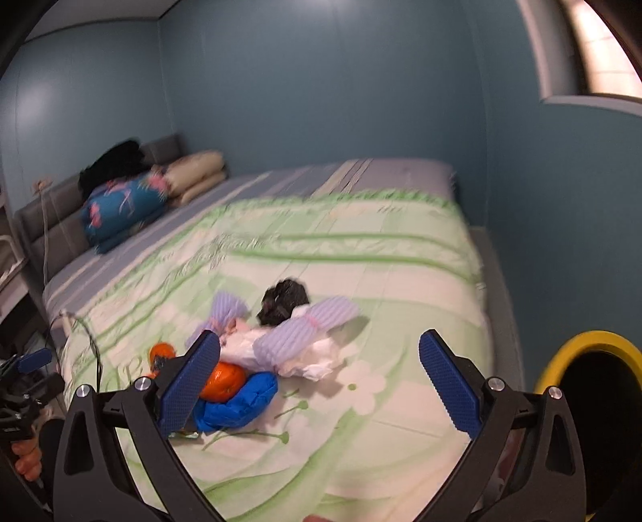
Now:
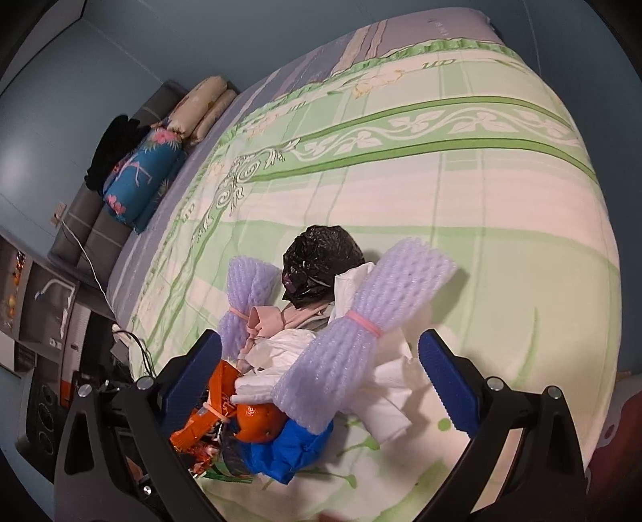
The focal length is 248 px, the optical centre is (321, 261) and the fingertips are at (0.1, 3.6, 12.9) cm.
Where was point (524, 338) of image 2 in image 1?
[396, 352]
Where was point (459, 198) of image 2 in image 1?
[372, 285]
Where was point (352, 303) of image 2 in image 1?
[306, 312]
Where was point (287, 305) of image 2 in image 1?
[252, 327]
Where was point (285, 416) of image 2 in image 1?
[250, 374]
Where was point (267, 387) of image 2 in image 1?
[241, 352]
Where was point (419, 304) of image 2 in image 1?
[339, 321]
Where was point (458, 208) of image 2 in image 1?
[370, 289]
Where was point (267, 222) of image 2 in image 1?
[243, 282]
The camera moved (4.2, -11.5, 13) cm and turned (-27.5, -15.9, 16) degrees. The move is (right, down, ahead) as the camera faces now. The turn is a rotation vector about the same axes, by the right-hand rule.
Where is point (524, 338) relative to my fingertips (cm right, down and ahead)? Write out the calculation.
In image 1: (396, 352)
Lens distortion: too large to triangulate
Estimated depth ≈ 11.5 cm
Right of the camera ≈ 13.4 cm
Down from the camera ≈ 5.1 cm
From the fingertips = (right, down, depth) - fingertips = (13.4, 5.1, 11.5) - (0.1, 3.6, 12.9) = (13.3, 1.5, -1.4) cm
Would the fingertips close on that exact spot? no
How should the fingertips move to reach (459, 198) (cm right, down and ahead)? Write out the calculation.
In image 1: (372, 285)
Lens distortion: too large to triangulate
Estimated depth ≈ 18.6 cm
Right of the camera ≈ 12.0 cm
Down from the camera ≈ -5.4 cm
From the fingertips = (right, down, depth) - fingertips = (12.0, -5.4, 18.6) - (0.1, 3.6, 12.9) = (11.9, -9.0, 5.7) cm
Would the fingertips close on that exact spot? no
